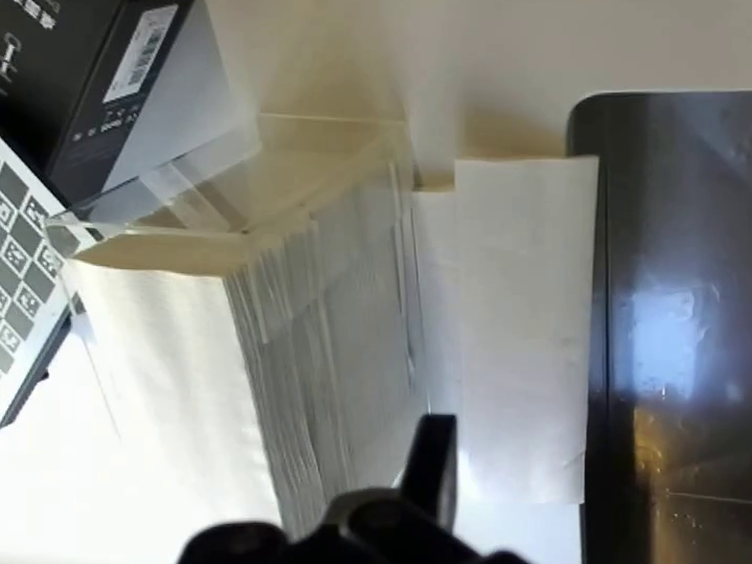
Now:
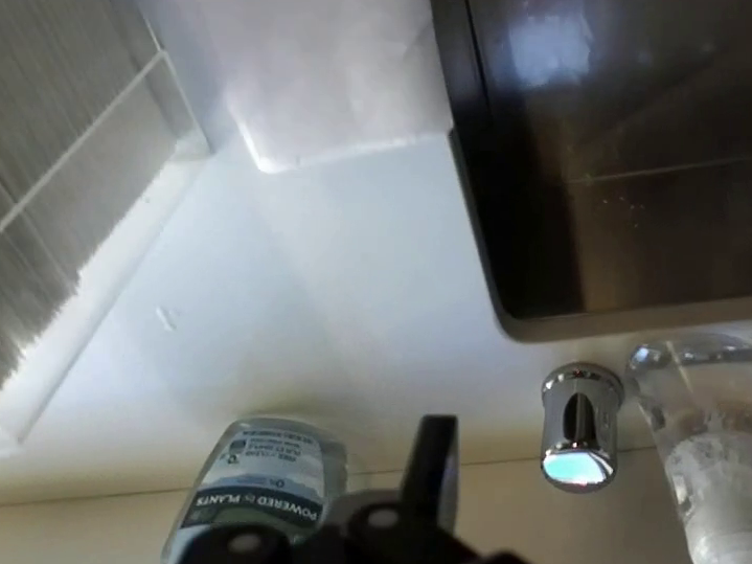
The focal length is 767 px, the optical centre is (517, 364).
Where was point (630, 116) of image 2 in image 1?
[706, 460]
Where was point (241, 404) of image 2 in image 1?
out of view
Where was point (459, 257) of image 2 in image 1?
[569, 557]
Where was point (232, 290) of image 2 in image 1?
hidden
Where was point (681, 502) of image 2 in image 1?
out of view
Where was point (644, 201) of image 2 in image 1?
[706, 520]
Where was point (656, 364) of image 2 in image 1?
out of view
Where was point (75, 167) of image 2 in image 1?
hidden
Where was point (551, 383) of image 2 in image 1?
out of view
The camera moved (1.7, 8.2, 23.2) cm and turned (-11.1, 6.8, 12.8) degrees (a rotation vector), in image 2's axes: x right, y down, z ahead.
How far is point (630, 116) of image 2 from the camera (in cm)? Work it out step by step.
Same point in image 1: (706, 460)
Lens distortion: small
With the camera's turn undone = (706, 460) rotated by (11.1, -6.8, -12.8) degrees = (612, 278)
Parallax in y = 278 - 116 = 162 px
Pixels from centre = 278 - 364 = -86 px
Depth = (focal length * move down - pixels from centre * move ahead) / parallax = (767 * 8.2 - (-86) * 23.2) / 162 = (6289.4 - (-1995.2)) / 162 = 8284.6 / 162 = 51.1 cm
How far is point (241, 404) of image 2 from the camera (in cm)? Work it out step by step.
Same point in image 1: out of view, so can't triangulate
Depth by eye: about 46.2 cm
